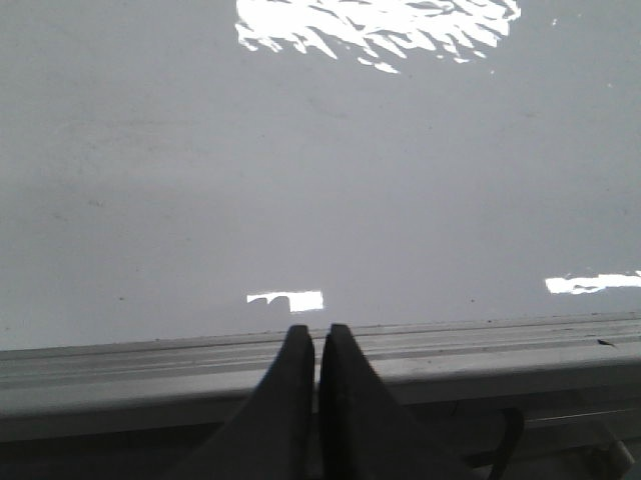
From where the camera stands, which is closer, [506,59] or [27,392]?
[27,392]

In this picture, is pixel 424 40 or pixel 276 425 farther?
pixel 424 40

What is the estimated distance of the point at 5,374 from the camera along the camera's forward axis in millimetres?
155

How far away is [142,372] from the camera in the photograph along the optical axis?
16.4 cm

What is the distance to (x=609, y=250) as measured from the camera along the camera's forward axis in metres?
0.210

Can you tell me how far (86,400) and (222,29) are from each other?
13.6 centimetres

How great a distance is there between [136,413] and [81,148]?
0.300 ft

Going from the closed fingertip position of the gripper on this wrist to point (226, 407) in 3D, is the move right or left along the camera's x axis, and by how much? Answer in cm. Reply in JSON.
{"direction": "left", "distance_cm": 3.1}

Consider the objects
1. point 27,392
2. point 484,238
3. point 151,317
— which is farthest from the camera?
point 484,238

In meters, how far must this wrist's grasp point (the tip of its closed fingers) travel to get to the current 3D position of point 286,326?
0.066

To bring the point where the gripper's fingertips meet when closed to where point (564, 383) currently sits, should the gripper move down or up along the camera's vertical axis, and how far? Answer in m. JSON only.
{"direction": "down", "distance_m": 0.034}

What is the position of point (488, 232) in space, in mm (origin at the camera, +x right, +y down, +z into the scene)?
(68, 5, 200)

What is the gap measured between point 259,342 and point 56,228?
80mm

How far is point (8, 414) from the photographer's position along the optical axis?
149 mm

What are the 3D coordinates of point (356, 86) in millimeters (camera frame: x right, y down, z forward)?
(14, -53, 194)

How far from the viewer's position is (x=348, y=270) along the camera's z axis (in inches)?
7.42

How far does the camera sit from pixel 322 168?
0.190 meters

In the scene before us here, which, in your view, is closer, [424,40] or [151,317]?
[151,317]

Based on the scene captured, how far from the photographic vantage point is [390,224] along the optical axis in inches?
7.60

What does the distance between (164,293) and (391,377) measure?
0.086 meters

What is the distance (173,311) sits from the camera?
0.175 m

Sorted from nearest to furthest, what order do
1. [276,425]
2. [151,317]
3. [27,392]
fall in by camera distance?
1. [276,425]
2. [27,392]
3. [151,317]

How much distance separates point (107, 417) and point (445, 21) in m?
0.192

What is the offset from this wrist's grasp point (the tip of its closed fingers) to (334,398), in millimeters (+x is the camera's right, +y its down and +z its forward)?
(3, -1, -28)

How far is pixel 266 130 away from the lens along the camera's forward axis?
0.187m

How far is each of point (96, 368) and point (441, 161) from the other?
0.146 m

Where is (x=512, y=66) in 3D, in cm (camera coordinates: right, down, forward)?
(8.0, -6.4, 20.8)
